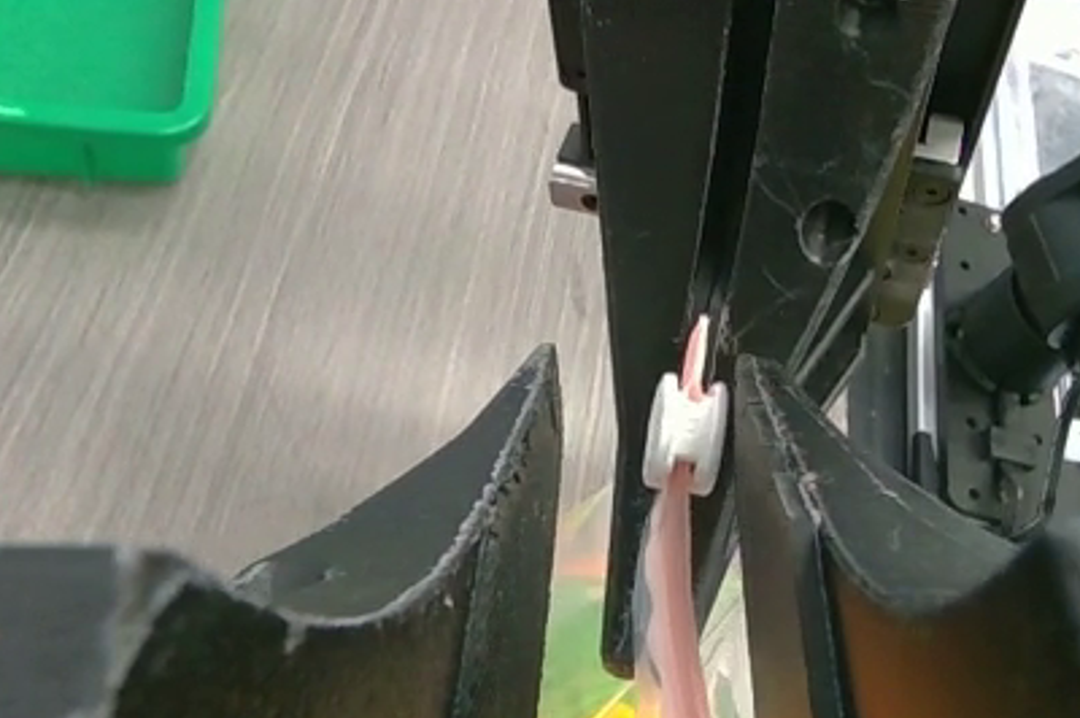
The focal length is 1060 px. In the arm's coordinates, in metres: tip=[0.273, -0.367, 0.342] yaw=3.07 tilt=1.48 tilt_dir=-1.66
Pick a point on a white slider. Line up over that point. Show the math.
White slider: pixel (687, 438)
Where the gripper would land: (635, 404)
Offset right in the picture ≈ 0.007 m
Offset up in the picture ≈ -0.006 m
Picture right, in the arm's axes = (cos(yaw), sin(yaw)) = (cos(3.07), sin(3.07)) = (-0.997, 0.072)
Picture up, in the arm's axes = (-sin(yaw), cos(yaw)) = (-0.072, -0.997)
Move = offset right · picture right + offset up · picture up = 0.007 · (-0.997, 0.072) + (-0.006) · (-0.072, -0.997) = (-0.007, 0.006) m
Target = tip + move = (0.273, -0.367) + (-0.007, 0.006) = (0.266, -0.361) m
Length of the move = √((-0.007)² + 0.006²) = 0.009 m
Lined up already (within 0.02 m)? 0.009 < 0.02, so yes
